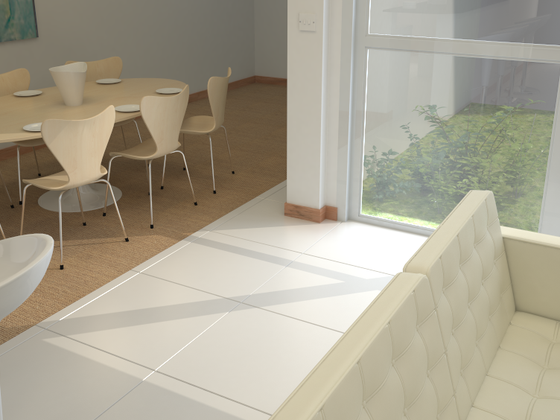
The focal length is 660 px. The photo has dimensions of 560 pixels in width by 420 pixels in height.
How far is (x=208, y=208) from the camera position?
4.82 m

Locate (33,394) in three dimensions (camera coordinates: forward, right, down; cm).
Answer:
(282, -104, 78)

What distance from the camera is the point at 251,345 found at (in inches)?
124

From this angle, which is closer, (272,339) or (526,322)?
(526,322)

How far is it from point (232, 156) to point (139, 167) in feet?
2.82

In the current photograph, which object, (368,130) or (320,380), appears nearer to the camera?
(320,380)

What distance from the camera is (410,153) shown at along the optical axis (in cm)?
423

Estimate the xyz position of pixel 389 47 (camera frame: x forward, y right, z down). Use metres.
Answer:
(4.05, 0.68, -1.01)

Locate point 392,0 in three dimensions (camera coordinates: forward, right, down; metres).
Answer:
(3.96, 0.68, -1.27)

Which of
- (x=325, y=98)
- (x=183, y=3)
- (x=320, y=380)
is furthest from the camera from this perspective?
(x=183, y=3)

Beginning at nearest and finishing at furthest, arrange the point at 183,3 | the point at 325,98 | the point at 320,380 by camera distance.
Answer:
the point at 320,380 < the point at 325,98 < the point at 183,3

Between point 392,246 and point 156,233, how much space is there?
5.07 feet

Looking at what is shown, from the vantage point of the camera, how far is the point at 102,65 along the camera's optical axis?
224 inches

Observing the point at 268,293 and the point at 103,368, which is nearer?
the point at 103,368

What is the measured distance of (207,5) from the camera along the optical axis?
809cm

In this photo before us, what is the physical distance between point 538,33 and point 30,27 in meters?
4.37

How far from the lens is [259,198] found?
4993 mm

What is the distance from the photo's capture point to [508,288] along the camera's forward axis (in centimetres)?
252

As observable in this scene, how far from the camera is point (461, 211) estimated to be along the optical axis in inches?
89.1

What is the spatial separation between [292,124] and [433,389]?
2.84 metres

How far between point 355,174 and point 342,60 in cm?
78

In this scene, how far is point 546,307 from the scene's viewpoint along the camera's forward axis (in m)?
2.52

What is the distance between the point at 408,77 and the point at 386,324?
2.77 m
